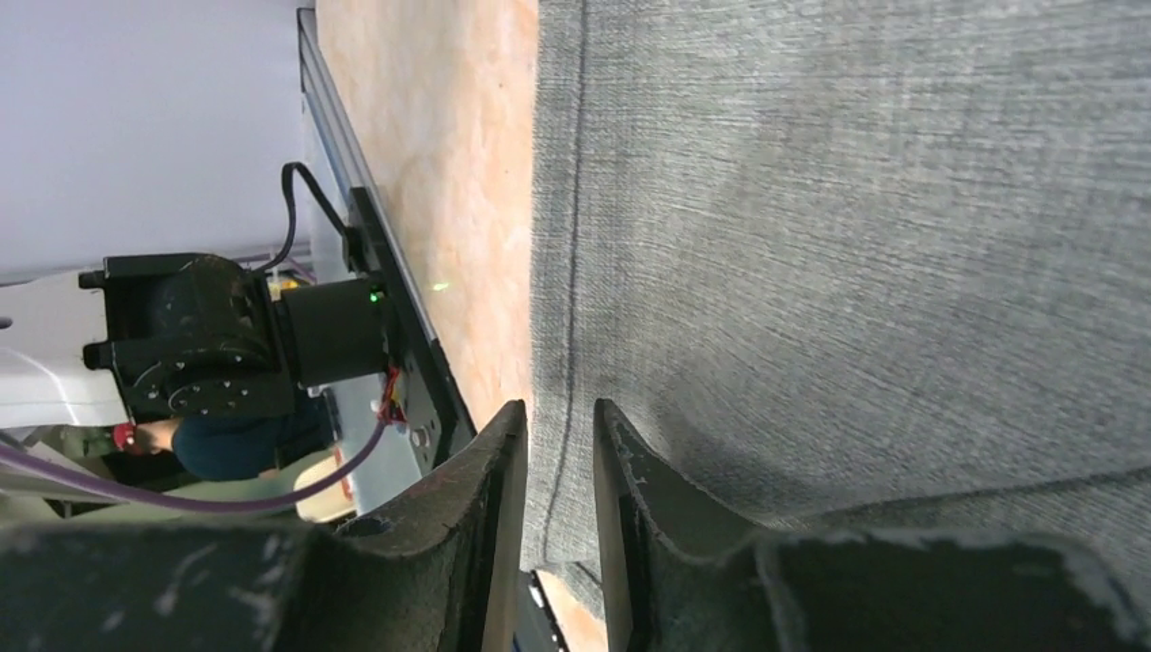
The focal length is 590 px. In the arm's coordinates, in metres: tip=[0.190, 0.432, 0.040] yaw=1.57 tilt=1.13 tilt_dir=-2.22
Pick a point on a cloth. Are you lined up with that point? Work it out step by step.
Cloth: at (840, 247)
Going straight down, the gripper lands at: (620, 396)
Gap right in the image ≈ 0.060 m
Gap up in the image ≈ 0.049 m
Image right, in the arm's axes = (cos(yaw), sin(yaw)) = (cos(1.57), sin(1.57)) = (0.001, 1.000)
Image up, in the arm's axes = (-sin(yaw), cos(yaw)) = (-1.000, 0.001)
Move = gap right × image right + gap up × image up = 0.060 × (0.001, 1.000) + 0.049 × (-1.000, 0.001) = (-0.049, 0.060) m
New position = tip + move = (0.190, 0.432) + (-0.049, 0.060) = (0.141, 0.492) m
Length of the move = √((-0.049)² + 0.060²) = 0.077 m
Lined up (within 0.02 m)? 0.077 ≥ 0.02, so no
